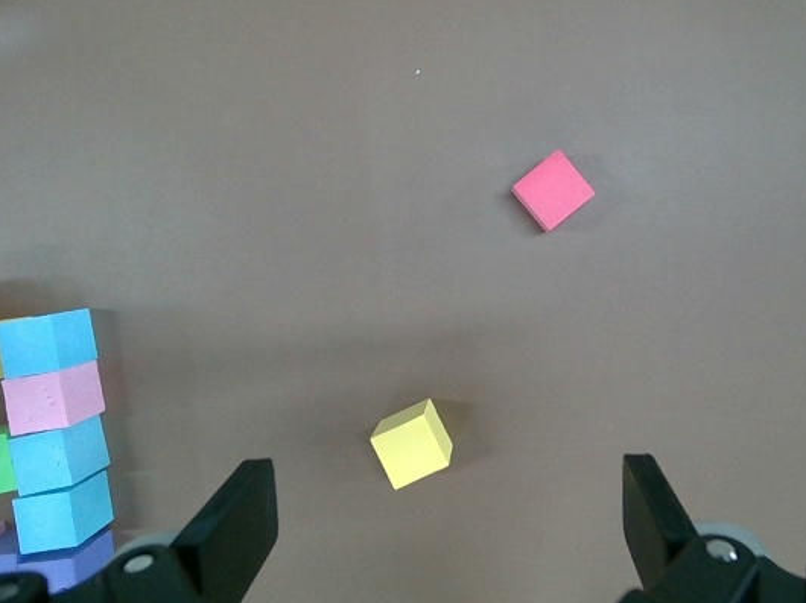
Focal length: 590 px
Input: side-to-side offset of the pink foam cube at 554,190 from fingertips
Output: 0.080 metres to the right
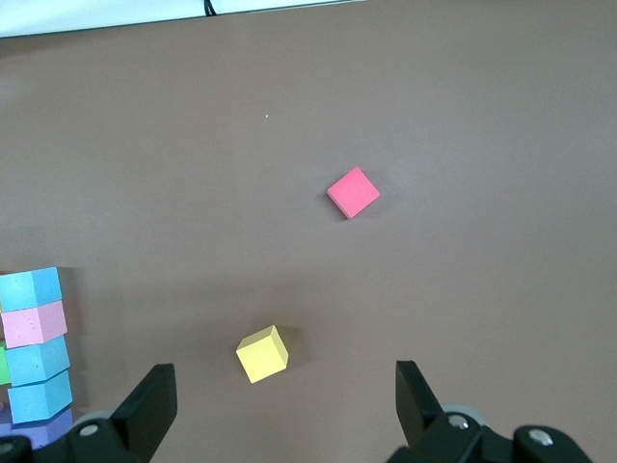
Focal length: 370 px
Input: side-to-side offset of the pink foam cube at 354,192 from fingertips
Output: 0.083 metres to the right
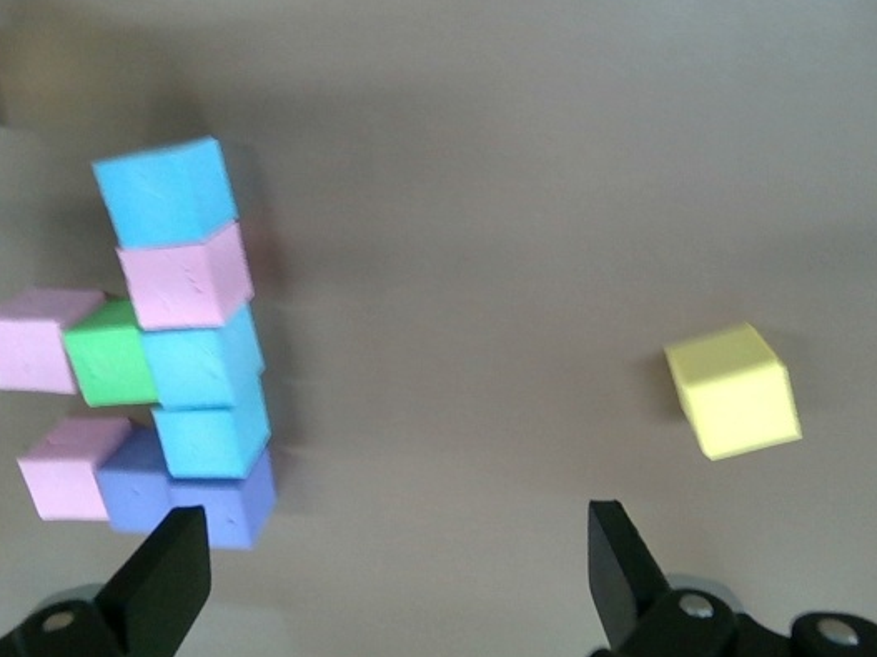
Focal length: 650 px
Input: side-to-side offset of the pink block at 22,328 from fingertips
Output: 0.299 metres to the left
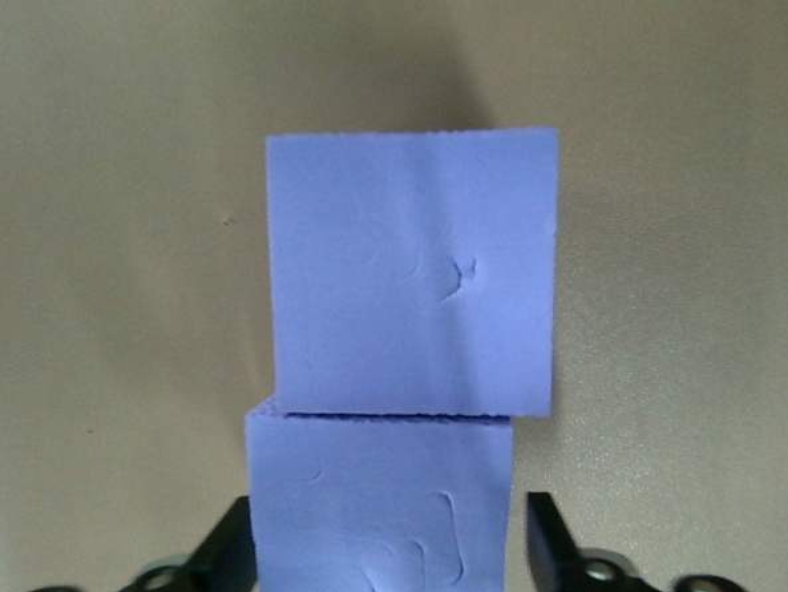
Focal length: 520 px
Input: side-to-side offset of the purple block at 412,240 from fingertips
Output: 0.007 metres to the right
